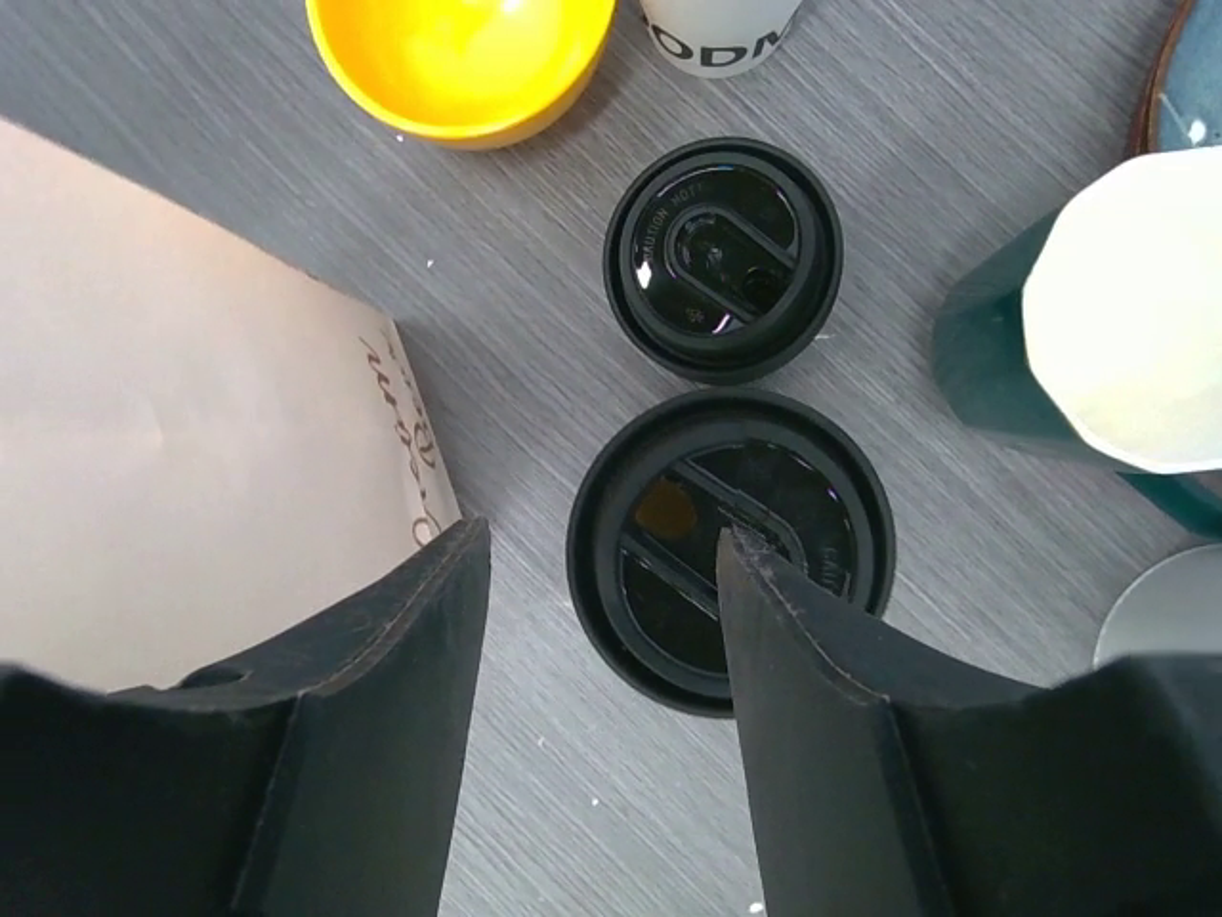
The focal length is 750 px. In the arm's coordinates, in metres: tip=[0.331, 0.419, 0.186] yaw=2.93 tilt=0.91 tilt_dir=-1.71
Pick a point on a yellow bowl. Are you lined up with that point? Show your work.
Yellow bowl: at (472, 75)
Where the gripper would land if lowered vertically: (616, 535)
Gap right in the picture ≈ -0.068 m
Gap up in the picture ≈ 0.176 m
Picture right, in the arm's axes = (cos(yaw), sin(yaw)) = (cos(2.93), sin(2.93)) = (-0.978, 0.210)
Picture up, in the arm's axes = (-sin(yaw), cos(yaw)) = (-0.210, -0.978)
Move = gap right × picture right + gap up × picture up = -0.068 × (-0.978, 0.210) + 0.176 × (-0.210, -0.978) = (0.030, -0.186) m
Goal = tip + move = (0.331, 0.419) + (0.030, -0.186) = (0.361, 0.233) m
Distance to move = √(0.030² + (-0.186)²) = 0.188 m
Lined up (within 0.02 m)? 0.188 ≥ 0.02, so no
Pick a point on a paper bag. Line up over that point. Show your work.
Paper bag: at (222, 463)
Where the gripper would land if lowered vertically: (616, 535)
Gap right in the picture ≈ -0.083 m
Gap up in the picture ≈ 0.016 m
Picture right, in the arm's axes = (cos(yaw), sin(yaw)) = (cos(2.93), sin(2.93)) = (-0.978, 0.210)
Picture up, in the arm's axes = (-sin(yaw), cos(yaw)) = (-0.210, -0.978)
Move = gap right × picture right + gap up × picture up = -0.083 × (-0.978, 0.210) + 0.016 × (-0.210, -0.978) = (0.078, -0.033) m
Goal = tip + move = (0.331, 0.419) + (0.078, -0.033) = (0.409, 0.386) m
Distance to move = √(0.078² + (-0.033)²) = 0.085 m
Lined up before the move (within 0.02 m)? 0.085 ≥ 0.02, so no
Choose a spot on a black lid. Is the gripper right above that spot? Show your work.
Black lid: at (715, 459)
Where the gripper would land if lowered vertically: (616, 535)
Gap right in the picture ≈ 0.024 m
Gap up in the picture ≈ 0.020 m
Picture right, in the arm's axes = (cos(yaw), sin(yaw)) = (cos(2.93), sin(2.93)) = (-0.978, 0.210)
Picture up, in the arm's axes = (-sin(yaw), cos(yaw)) = (-0.210, -0.978)
Move = gap right × picture right + gap up × picture up = 0.024 × (-0.978, 0.210) + 0.020 × (-0.210, -0.978) = (-0.028, -0.015) m
Goal = tip + move = (0.331, 0.419) + (-0.028, -0.015) = (0.303, 0.404) m
Distance to move = √((-0.028)² + (-0.015)²) = 0.032 m
Lined up (within 0.02 m)? 0.032 ≥ 0.02, so no
